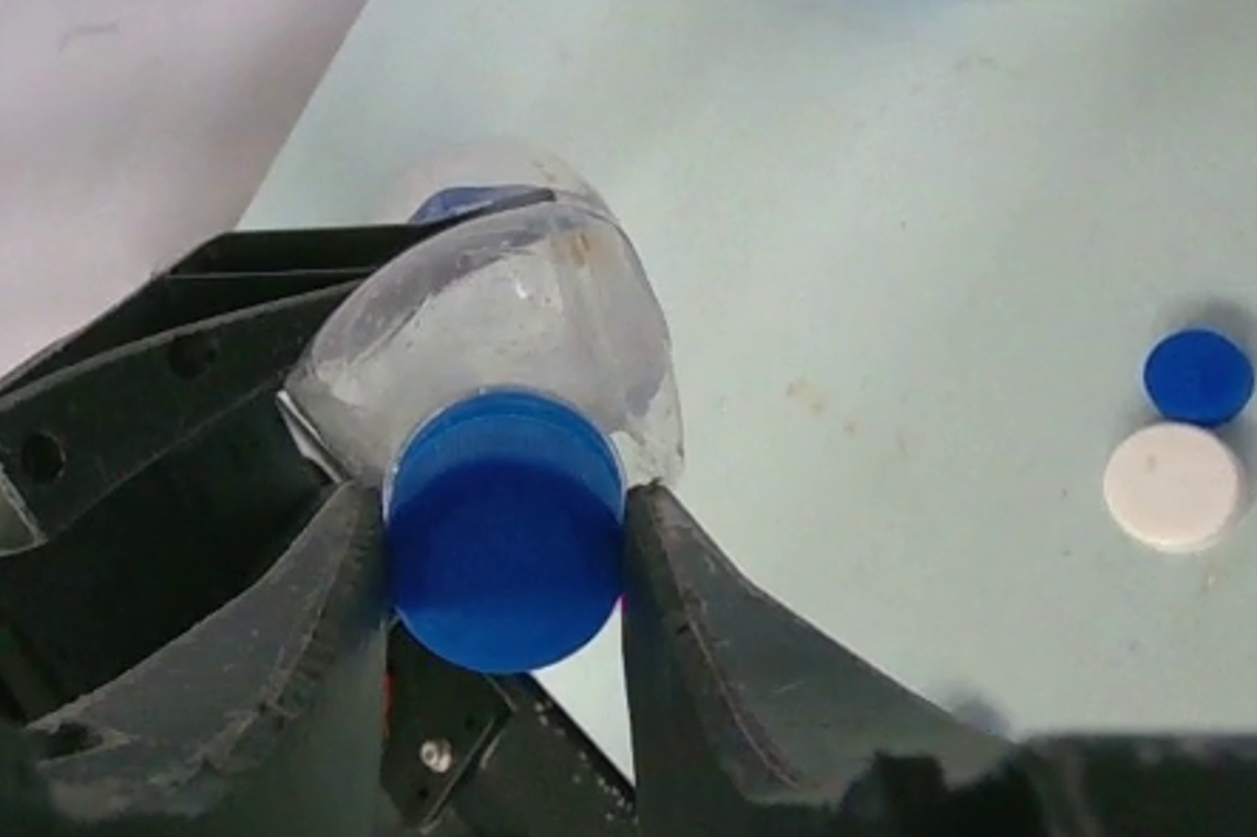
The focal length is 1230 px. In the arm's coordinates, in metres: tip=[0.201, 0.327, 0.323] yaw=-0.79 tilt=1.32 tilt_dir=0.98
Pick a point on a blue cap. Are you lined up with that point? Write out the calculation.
Blue cap: pixel (506, 509)
Going straight down, the gripper lands at: (506, 514)
Offset right in the image ≈ 0.006 m
Offset up in the image ≈ -0.001 m
Image right, in the arm's axes = (cos(yaw), sin(yaw)) = (cos(-0.79), sin(-0.79)) = (0.704, -0.710)
Image up, in the arm's axes = (-sin(yaw), cos(yaw)) = (0.710, 0.704)
Move = offset right × image right + offset up × image up = 0.006 × (0.704, -0.710) + (-0.001) × (0.710, 0.704) = (0.004, -0.005) m
Goal = tip + move = (0.201, 0.327) + (0.004, -0.005) = (0.205, 0.322) m
Length of the move = √(0.004² + (-0.005)²) = 0.006 m
Lined up (within 0.02 m)? 0.006 < 0.02, so yes
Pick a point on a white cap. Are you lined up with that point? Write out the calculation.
White cap: pixel (1176, 478)
Going straight down, the gripper lands at: (506, 514)
Offset right in the image ≈ 0.018 m
Offset up in the image ≈ 0.067 m
Image right, in the arm's axes = (cos(yaw), sin(yaw)) = (cos(-0.79), sin(-0.79)) = (0.704, -0.710)
Image up, in the arm's axes = (-sin(yaw), cos(yaw)) = (0.710, 0.704)
Move = offset right × image right + offset up × image up = 0.018 × (0.704, -0.710) + 0.067 × (0.710, 0.704) = (0.060, 0.034) m
Goal = tip + move = (0.201, 0.327) + (0.060, 0.034) = (0.261, 0.361) m
Length of the move = √(0.060² + 0.034²) = 0.069 m
Lined up (within 0.02 m)? 0.069 ≥ 0.02, so no
